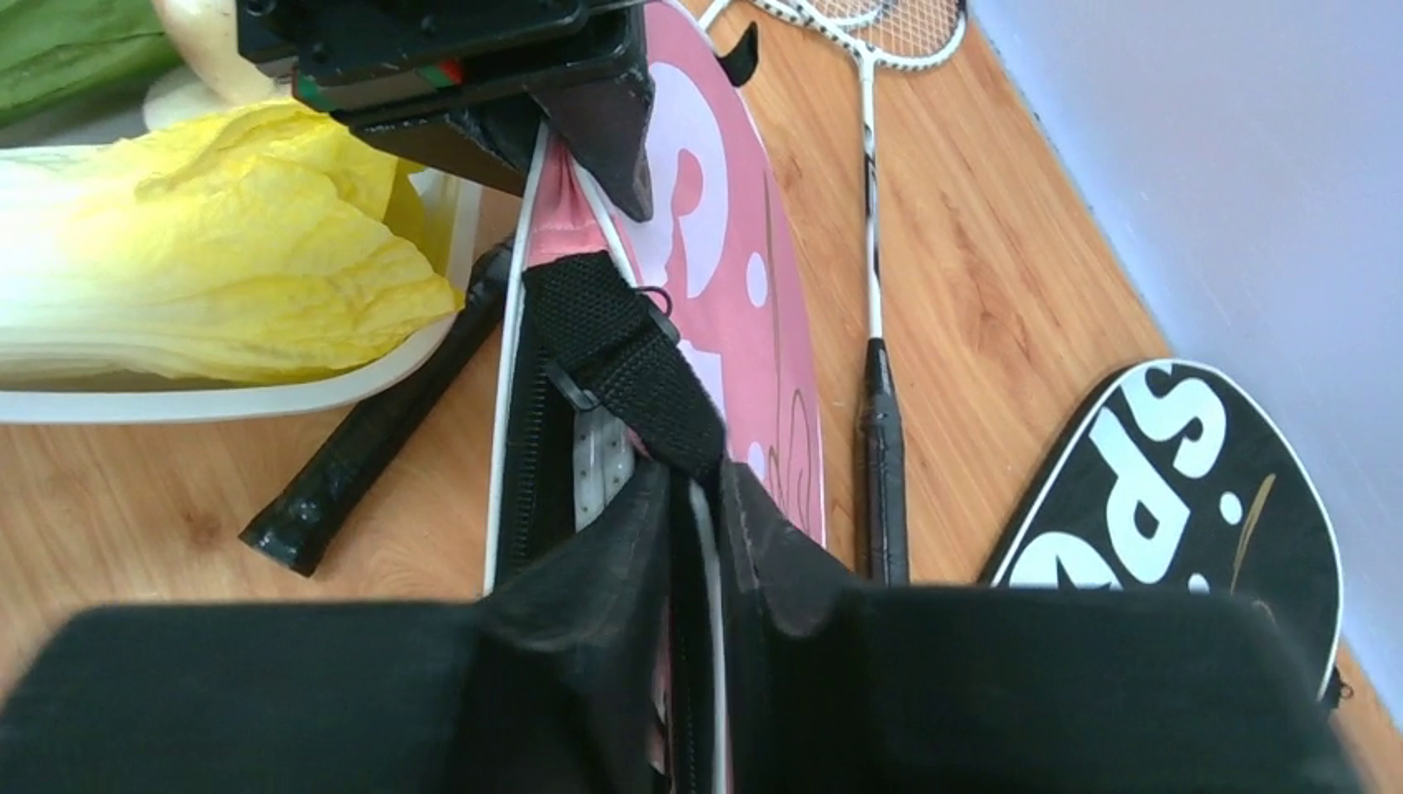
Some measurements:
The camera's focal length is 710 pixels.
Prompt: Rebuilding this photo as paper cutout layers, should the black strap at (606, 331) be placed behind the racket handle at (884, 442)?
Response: no

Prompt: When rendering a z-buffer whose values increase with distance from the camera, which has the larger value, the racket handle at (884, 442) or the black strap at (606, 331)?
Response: the racket handle

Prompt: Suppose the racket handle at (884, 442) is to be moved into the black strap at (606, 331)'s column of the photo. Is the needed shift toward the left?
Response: yes

